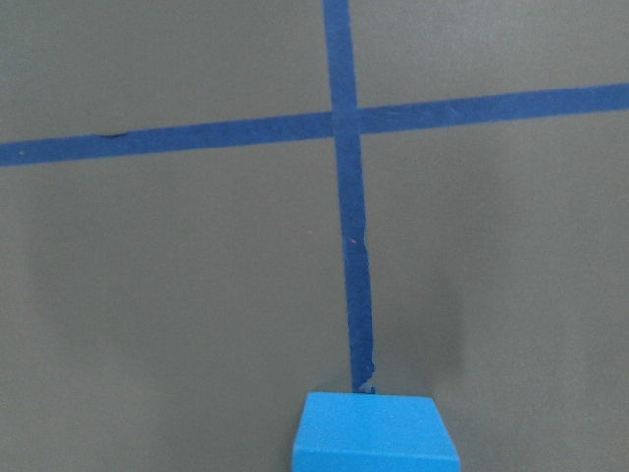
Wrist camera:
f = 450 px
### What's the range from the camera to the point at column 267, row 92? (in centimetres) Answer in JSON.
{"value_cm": 18.2}

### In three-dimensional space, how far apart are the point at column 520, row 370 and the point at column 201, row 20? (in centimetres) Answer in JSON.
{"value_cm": 18.8}

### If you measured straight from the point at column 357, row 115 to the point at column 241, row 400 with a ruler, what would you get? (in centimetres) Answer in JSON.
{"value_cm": 12.5}

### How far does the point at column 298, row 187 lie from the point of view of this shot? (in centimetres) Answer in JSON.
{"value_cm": 18.2}

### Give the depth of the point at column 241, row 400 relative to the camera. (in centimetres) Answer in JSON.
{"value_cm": 18.7}

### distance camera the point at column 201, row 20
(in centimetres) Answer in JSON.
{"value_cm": 18.3}

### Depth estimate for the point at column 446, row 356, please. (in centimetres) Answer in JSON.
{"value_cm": 18.0}

